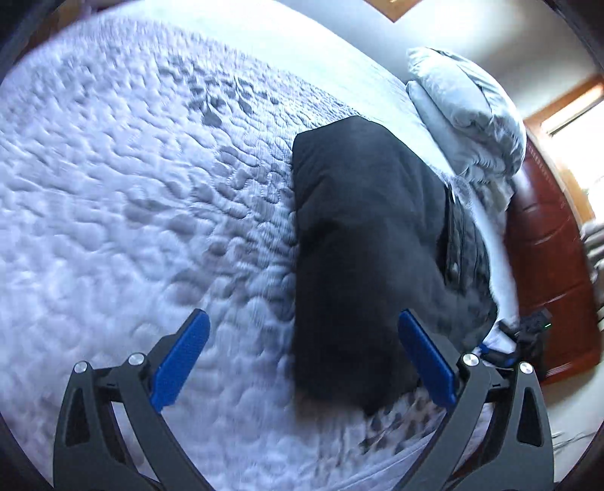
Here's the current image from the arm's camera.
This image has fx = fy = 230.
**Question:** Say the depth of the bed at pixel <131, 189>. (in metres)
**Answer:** about 0.136 m

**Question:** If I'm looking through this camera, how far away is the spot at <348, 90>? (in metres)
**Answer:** about 0.504 m

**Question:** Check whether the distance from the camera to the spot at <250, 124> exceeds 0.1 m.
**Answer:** yes

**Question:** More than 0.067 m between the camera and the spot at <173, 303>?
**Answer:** yes

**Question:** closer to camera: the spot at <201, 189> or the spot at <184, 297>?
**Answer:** the spot at <184, 297>

